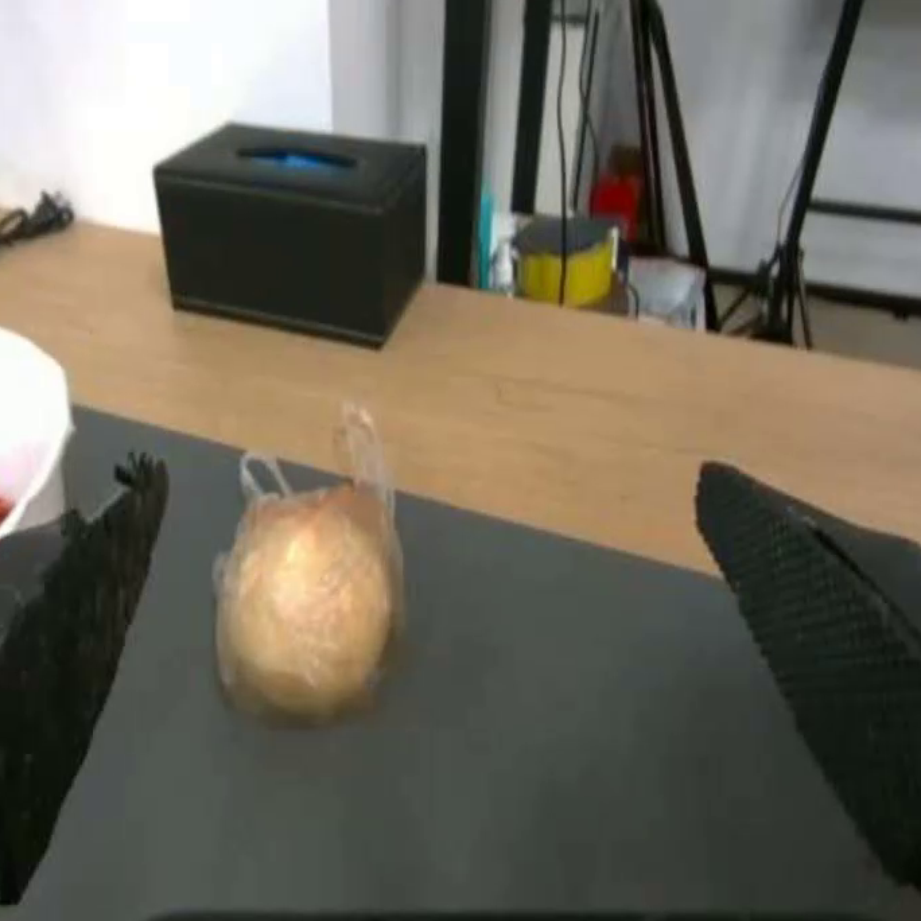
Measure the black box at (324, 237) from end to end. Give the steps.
Actual span ≈ 22.3 cm
Endpoints: (159, 219), (424, 249)
Span in pixels = √((424 - 159)² + (249 - 219)²) = 267 px
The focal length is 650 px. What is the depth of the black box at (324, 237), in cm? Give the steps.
Distance from the camera = focal length × actual span / span in pixels = 650 × 22.3 / 267 = 54.3 cm
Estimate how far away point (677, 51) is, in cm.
234.6
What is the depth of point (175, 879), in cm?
24.9
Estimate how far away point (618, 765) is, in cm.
27.6
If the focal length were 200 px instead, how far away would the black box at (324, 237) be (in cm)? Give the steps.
Distance from the camera = focal length × actual span / span in pixels = 200 × 22.3 / 267 = 16.7 cm
